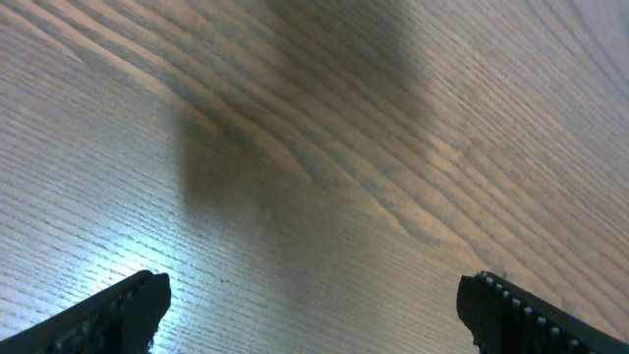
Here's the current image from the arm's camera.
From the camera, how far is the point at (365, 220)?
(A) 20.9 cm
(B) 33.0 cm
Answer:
A
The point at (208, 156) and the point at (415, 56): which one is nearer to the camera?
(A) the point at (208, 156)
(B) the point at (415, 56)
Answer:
A
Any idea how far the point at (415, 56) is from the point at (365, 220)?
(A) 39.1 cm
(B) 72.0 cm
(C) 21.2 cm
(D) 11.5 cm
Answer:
D
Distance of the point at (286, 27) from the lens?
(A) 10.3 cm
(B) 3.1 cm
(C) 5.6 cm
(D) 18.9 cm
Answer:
D
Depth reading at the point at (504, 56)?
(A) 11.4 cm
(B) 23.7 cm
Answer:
B
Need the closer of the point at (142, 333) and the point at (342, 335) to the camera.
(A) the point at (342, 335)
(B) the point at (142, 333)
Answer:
B
